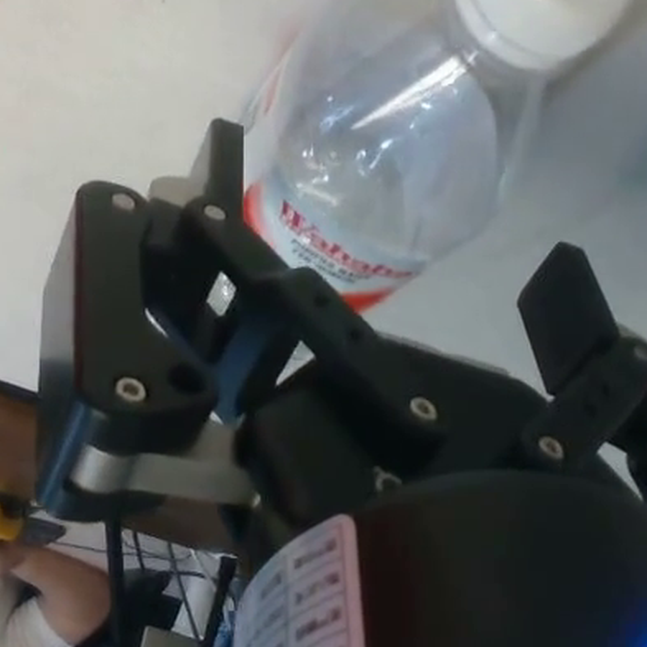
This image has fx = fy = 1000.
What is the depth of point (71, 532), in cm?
150.5
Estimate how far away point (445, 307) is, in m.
0.405
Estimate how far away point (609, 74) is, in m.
0.263
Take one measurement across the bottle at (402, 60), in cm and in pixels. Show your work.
Physical size ≈ 6.3 cm
Opposite edges: (321, 5), (527, 145)
Apparent size = √((527 − 321)² + (145 − 5)²) = 249 px
